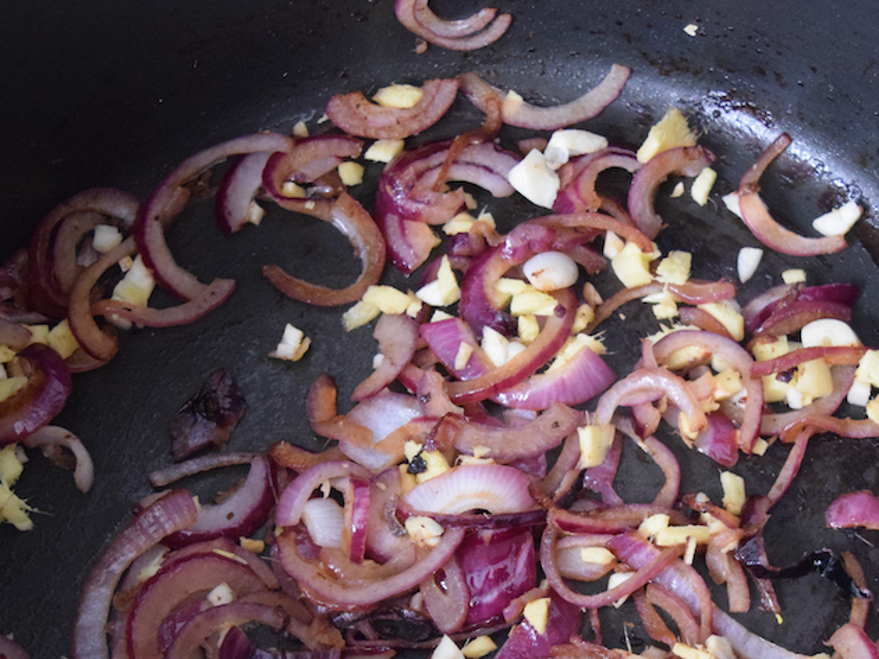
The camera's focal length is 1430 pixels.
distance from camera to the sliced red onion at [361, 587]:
30.1 centimetres
